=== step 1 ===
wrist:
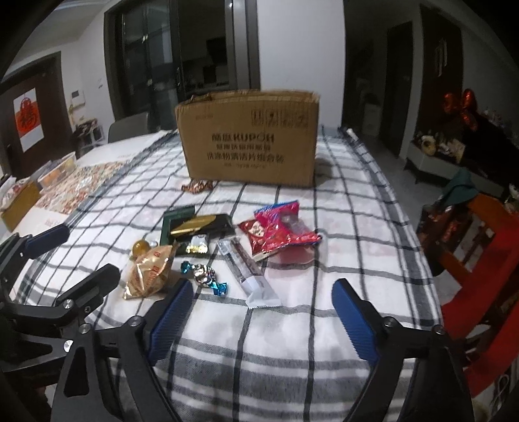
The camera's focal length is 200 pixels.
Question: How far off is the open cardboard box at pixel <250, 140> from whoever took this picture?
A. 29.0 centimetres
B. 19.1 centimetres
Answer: A.

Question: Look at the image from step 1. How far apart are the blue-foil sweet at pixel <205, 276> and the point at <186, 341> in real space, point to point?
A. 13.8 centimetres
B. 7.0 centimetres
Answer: B.

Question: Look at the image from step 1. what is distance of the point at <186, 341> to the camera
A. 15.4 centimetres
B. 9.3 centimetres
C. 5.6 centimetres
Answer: A.

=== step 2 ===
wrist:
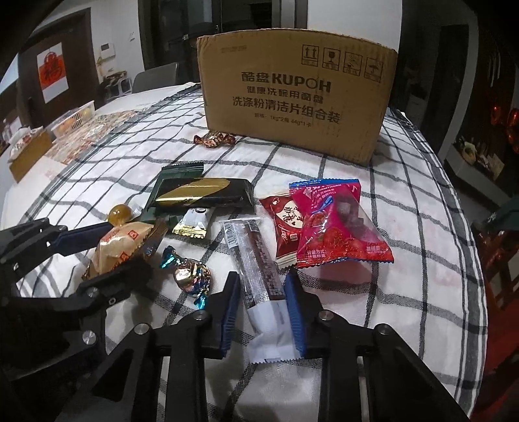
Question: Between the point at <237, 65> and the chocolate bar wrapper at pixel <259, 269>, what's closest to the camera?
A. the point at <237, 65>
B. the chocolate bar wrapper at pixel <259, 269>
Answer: B.

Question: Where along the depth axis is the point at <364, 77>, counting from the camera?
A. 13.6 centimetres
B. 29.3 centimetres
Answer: A.

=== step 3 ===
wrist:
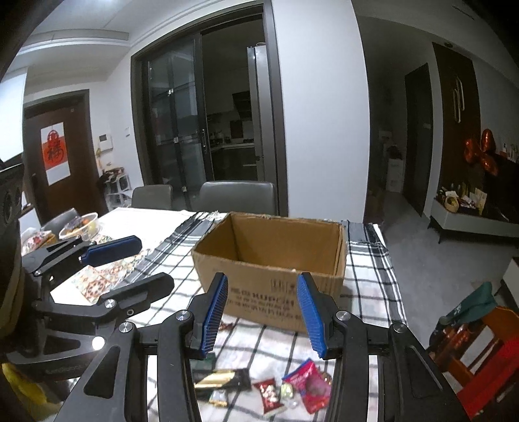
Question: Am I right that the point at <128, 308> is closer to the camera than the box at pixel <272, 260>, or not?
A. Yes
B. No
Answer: A.

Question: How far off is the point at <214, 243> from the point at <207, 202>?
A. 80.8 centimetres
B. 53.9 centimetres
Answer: B.

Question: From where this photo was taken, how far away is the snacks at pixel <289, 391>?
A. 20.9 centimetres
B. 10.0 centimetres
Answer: A.

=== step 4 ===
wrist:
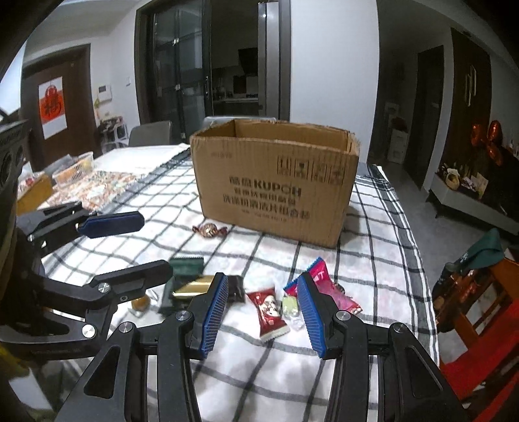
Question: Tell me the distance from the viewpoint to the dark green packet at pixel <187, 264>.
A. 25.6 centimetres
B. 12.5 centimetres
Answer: A.

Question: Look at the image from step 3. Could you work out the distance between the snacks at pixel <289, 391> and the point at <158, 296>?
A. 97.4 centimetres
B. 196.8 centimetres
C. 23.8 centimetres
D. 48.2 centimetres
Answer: C.

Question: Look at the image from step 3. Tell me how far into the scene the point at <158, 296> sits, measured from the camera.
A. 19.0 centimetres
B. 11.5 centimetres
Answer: B.

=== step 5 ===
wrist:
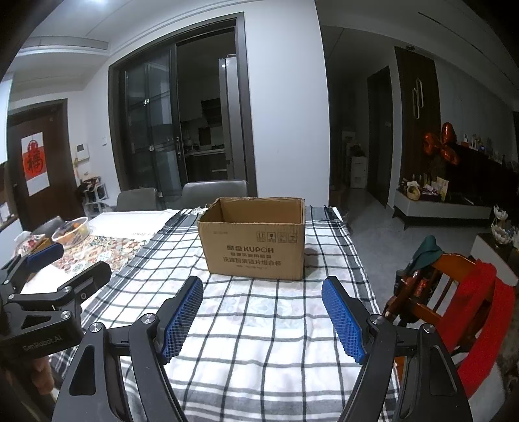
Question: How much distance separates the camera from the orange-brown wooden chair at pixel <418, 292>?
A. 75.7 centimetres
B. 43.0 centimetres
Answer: B.

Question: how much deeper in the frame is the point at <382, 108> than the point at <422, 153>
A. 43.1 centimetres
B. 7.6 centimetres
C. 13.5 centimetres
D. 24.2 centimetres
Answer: A.

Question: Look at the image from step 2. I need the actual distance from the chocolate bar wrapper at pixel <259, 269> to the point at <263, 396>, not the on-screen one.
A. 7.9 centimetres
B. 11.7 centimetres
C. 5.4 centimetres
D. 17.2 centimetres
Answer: A.

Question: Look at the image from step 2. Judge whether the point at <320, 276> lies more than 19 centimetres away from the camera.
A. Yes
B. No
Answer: B.

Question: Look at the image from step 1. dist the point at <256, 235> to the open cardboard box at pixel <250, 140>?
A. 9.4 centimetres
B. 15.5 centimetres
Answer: B.

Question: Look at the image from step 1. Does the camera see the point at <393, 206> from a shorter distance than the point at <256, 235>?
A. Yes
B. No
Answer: B.

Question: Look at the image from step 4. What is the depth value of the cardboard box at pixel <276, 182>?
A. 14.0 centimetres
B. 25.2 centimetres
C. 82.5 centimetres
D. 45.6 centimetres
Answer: B.

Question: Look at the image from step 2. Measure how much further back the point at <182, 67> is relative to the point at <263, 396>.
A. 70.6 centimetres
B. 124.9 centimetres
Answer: B.

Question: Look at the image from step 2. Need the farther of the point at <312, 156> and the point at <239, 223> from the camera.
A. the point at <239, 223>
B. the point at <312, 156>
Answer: B.

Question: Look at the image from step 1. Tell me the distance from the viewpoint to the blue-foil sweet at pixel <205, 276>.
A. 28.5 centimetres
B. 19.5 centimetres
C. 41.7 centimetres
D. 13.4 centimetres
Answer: B.

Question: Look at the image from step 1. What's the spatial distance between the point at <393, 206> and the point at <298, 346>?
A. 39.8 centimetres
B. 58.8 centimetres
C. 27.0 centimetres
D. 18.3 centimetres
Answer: C.

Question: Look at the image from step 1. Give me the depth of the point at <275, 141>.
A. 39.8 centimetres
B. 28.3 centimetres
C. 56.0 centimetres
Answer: B.

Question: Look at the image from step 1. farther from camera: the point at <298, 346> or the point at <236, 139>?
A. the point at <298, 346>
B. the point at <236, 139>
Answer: B.

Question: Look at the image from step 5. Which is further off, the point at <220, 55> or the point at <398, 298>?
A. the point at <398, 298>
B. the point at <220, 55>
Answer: B.

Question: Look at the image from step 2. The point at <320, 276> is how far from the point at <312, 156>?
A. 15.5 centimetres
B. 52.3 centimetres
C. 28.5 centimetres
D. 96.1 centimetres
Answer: A.

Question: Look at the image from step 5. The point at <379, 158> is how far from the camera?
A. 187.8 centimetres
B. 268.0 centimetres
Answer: B.

